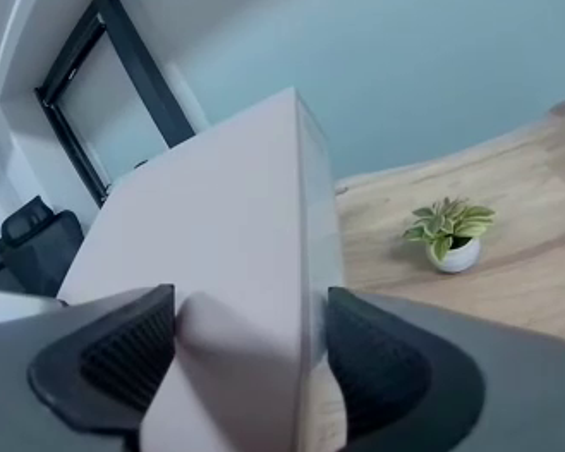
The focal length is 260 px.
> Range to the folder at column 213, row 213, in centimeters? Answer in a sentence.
In this image, the depth of the folder at column 213, row 213 is roughly 11.8 cm.
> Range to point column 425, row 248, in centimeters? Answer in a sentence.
In this image, the depth of point column 425, row 248 is roughly 33.9 cm.
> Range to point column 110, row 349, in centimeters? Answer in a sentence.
In this image, the depth of point column 110, row 349 is roughly 6.0 cm.
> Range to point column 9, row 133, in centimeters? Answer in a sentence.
In this image, the depth of point column 9, row 133 is roughly 93.5 cm.
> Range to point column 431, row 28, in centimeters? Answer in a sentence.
In this image, the depth of point column 431, row 28 is roughly 56.4 cm.
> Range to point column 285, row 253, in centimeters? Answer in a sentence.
In this image, the depth of point column 285, row 253 is roughly 10.1 cm.
